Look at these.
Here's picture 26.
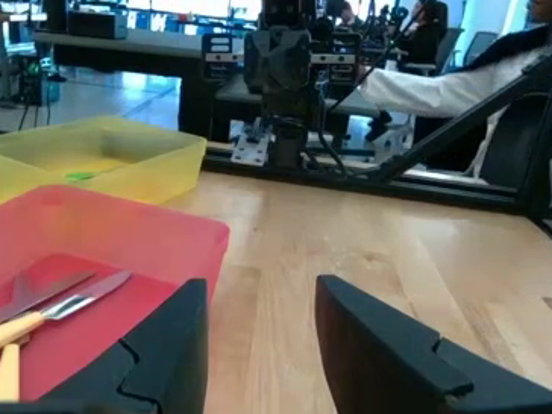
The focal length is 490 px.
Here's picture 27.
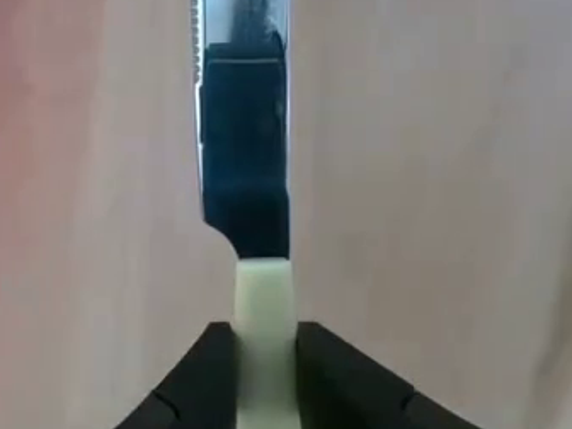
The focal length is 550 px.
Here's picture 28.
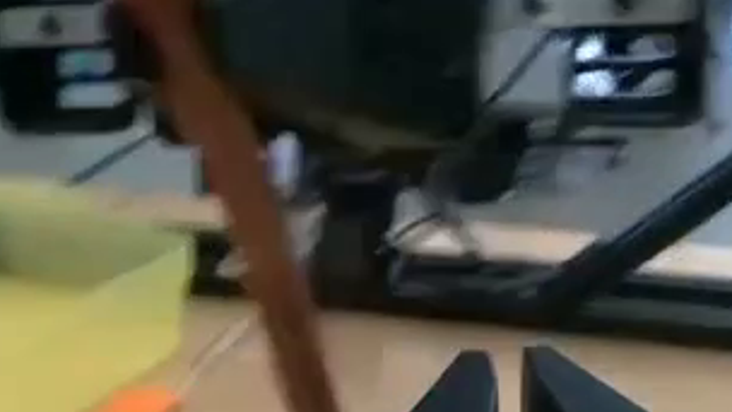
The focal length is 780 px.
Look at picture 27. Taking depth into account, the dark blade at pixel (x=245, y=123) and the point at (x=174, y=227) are 81mm apart.
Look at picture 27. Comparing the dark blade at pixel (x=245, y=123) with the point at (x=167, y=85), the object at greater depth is the point at (x=167, y=85).
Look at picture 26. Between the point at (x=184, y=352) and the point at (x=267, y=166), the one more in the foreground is the point at (x=184, y=352).
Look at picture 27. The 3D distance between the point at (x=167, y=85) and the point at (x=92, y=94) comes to 25mm.
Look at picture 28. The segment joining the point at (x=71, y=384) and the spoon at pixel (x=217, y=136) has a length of 348mm.
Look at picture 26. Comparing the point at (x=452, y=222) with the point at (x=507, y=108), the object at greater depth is the point at (x=507, y=108).
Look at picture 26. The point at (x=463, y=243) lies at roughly 631mm from the camera.
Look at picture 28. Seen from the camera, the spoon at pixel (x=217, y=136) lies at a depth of 129mm.
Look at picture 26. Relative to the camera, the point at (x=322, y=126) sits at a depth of 743mm.
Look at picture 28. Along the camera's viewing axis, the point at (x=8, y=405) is 412mm out.
